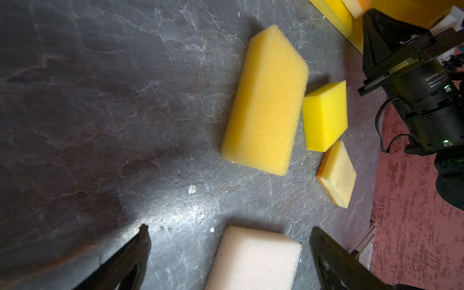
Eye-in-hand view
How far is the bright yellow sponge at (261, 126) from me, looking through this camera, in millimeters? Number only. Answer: 138
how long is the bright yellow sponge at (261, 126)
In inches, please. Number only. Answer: 4.4
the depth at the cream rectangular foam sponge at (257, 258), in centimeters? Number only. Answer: 15.1
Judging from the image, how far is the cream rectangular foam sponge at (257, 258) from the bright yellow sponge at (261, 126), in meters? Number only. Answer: 0.113
